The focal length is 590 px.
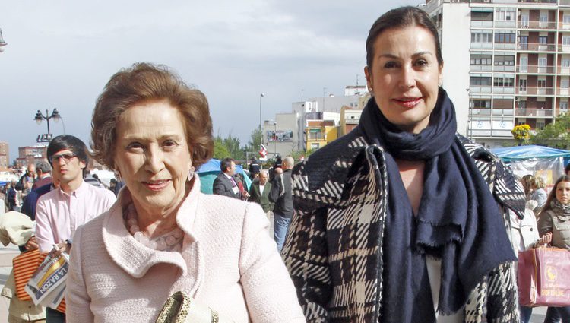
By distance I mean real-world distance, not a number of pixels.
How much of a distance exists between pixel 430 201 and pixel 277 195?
9.05m

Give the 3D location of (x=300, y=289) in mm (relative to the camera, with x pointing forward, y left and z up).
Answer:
(2275, -60, -495)

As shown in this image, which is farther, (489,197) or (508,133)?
(508,133)

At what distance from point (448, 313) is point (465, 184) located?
0.48 metres

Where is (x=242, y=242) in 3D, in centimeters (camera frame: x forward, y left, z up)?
(186, 14, -26)

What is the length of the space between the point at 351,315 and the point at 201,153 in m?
0.80

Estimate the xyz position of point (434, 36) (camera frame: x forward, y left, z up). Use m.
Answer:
(2.28, -0.58, 0.48)

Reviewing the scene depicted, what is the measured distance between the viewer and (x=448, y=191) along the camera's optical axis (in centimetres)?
218

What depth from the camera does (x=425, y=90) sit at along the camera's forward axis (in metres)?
2.23

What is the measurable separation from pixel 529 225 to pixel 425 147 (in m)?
4.81

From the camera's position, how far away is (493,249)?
206 cm

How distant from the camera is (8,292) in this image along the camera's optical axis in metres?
4.77

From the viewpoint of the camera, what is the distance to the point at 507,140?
67.1m

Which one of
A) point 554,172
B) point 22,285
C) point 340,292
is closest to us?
point 340,292

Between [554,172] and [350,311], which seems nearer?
[350,311]

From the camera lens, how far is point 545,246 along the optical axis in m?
6.38

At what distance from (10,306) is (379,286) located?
384 centimetres

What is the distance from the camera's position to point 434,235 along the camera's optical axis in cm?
209

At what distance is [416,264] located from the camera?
212cm

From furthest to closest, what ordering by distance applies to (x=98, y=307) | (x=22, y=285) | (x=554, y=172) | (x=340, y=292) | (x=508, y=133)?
(x=508, y=133) → (x=554, y=172) → (x=22, y=285) → (x=340, y=292) → (x=98, y=307)

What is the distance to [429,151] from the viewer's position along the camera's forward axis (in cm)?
223

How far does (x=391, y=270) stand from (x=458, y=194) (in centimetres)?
37

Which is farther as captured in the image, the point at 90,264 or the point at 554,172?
the point at 554,172
